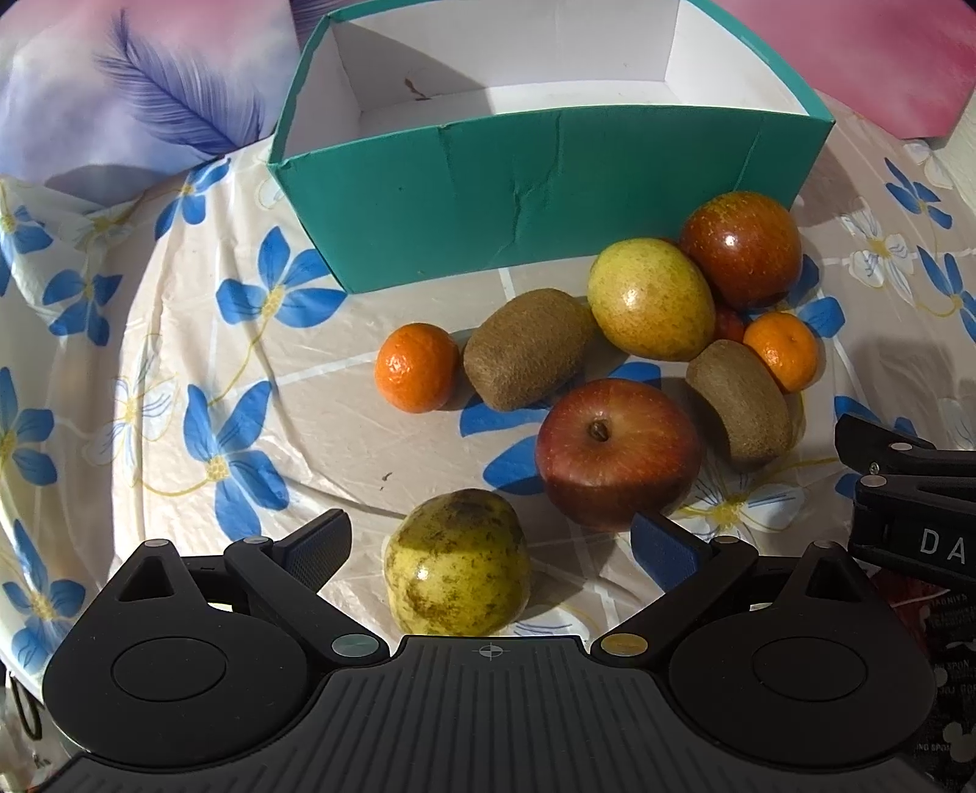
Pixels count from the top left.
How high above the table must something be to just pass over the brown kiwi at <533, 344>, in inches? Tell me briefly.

Its top is 1.5 inches up.

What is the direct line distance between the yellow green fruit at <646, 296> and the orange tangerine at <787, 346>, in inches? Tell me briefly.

Just about 3.3 inches.

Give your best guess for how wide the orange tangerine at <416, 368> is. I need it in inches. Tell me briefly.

Roughly 1.5 inches.

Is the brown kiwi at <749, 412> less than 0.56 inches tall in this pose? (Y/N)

N

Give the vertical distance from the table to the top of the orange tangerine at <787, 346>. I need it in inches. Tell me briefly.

It reaches 1.3 inches.

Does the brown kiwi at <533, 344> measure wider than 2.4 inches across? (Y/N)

N

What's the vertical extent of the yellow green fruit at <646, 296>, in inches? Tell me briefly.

It stands 2.1 inches high.

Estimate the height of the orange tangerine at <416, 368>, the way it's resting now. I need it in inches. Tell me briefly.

It's 1.7 inches tall.

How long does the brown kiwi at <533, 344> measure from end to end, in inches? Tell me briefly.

I make the brown kiwi at <533, 344> about 2.6 inches.

